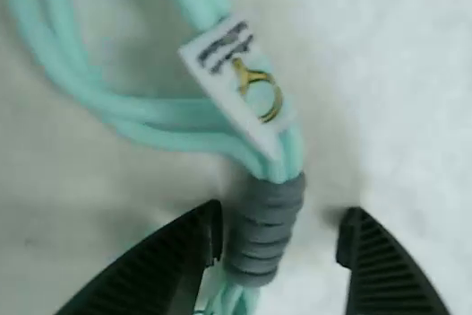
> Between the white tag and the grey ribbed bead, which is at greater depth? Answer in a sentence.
I think the grey ribbed bead.
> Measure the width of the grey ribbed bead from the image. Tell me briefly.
Around 2.0cm, I'd say.
